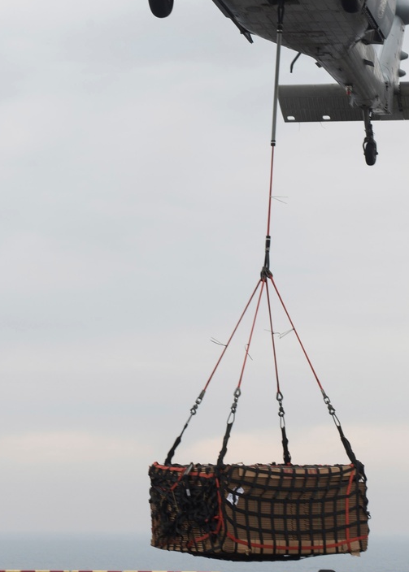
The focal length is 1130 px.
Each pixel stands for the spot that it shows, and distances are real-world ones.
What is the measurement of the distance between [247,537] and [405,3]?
1267cm

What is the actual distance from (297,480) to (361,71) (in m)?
8.55

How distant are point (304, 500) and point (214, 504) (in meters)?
1.33

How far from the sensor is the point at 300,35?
63.1 ft

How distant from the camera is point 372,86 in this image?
75.0 feet

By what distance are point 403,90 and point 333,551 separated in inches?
469

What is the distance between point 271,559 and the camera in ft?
56.1

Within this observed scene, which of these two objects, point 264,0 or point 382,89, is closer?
point 264,0

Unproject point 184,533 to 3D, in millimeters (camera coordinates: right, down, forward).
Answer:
(-293, 3704, 17383)

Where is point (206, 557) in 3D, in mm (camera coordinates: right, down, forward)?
(25, 4088, 17491)

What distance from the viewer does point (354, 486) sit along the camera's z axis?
17.2 metres

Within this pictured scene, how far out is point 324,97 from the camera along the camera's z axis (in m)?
25.7

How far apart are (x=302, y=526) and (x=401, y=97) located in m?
11.8

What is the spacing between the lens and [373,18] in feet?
63.4

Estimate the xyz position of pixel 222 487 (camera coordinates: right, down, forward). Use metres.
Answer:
(0.26, 2.93, 16.87)

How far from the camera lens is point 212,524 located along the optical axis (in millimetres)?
16991

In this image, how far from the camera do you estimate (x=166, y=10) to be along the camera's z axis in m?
18.4

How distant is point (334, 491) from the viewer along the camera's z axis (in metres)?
17.1

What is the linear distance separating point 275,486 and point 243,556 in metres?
1.17
